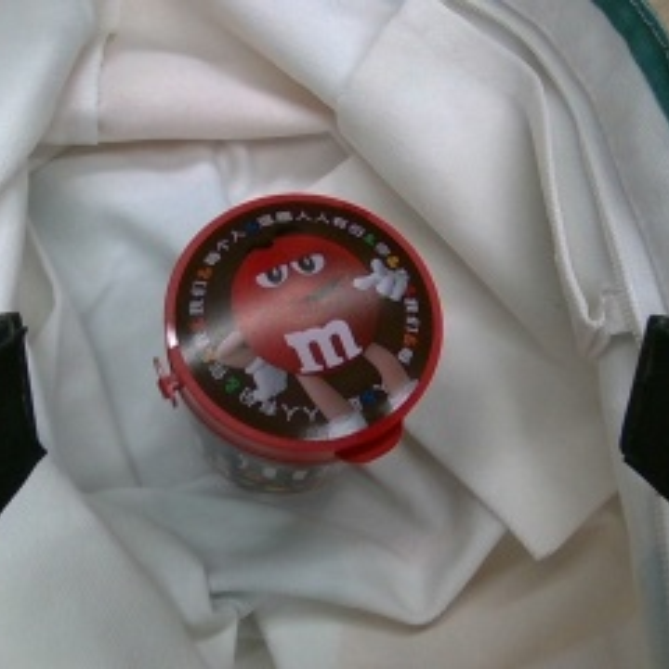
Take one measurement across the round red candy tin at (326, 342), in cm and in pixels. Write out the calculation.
Physical span ≈ 6.1 cm
Edge pixels: (168, 342), (439, 342)
Apparent span = 439 - 168 = 271 px
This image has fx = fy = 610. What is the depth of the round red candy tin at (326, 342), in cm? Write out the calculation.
Distance from the camera = focal length × physical span / apparent span = 610 × 6.1 / 271 = 13.7 cm
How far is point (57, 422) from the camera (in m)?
0.202
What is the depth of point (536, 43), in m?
0.194
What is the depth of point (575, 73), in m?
0.183
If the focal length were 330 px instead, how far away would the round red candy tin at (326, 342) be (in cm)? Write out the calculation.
Distance from the camera = focal length × physical span / apparent span = 330 × 6.1 / 271 = 7.4 cm
